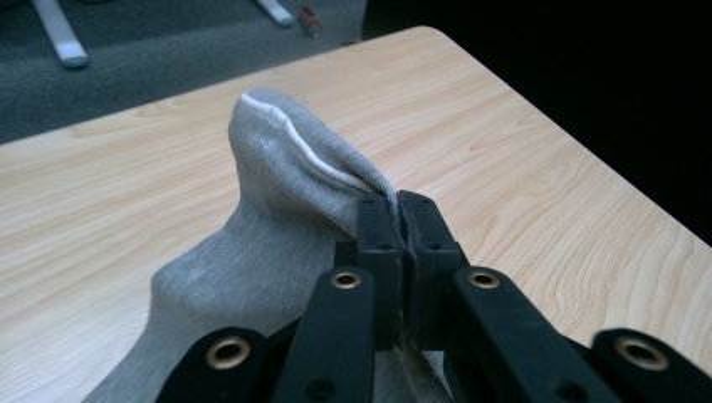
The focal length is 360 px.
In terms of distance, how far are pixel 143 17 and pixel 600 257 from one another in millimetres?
1610

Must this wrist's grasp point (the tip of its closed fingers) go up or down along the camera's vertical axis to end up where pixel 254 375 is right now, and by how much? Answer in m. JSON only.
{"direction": "down", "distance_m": 0.019}

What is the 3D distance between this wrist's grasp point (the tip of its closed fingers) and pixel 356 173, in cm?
2.1

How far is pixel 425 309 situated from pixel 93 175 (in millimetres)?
259

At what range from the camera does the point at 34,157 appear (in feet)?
0.806

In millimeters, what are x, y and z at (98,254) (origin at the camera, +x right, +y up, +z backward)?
(-155, -32, -218)

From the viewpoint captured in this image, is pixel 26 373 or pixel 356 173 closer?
pixel 356 173

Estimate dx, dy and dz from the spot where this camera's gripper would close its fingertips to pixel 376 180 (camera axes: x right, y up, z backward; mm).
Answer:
(-4, 13, -3)

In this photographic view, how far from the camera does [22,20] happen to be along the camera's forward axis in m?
1.202

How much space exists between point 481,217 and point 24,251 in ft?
1.004

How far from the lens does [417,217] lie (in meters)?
0.096

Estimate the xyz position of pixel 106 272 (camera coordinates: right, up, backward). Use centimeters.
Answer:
(-14.6, -4.3, -21.3)

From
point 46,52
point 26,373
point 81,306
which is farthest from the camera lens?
point 46,52

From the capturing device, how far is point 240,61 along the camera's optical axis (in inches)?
51.25

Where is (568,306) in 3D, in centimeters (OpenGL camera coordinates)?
(15.5, -7.6, -26.1)

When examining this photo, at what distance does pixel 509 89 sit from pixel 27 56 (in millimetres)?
1425

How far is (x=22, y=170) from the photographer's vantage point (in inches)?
9.39

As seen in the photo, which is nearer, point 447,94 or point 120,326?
point 120,326

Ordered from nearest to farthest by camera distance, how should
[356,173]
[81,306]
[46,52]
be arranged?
1. [356,173]
2. [81,306]
3. [46,52]

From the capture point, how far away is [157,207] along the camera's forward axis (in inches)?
9.54

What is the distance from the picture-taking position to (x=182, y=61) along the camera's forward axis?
1244 millimetres

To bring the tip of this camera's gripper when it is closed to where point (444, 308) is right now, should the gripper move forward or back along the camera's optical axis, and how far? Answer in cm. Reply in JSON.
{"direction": "back", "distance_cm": 3.5}

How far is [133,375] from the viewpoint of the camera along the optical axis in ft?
0.604

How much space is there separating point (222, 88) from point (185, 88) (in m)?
0.997

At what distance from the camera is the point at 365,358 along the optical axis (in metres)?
0.053

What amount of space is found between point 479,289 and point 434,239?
0.75 inches

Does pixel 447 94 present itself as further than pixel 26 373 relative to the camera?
Yes
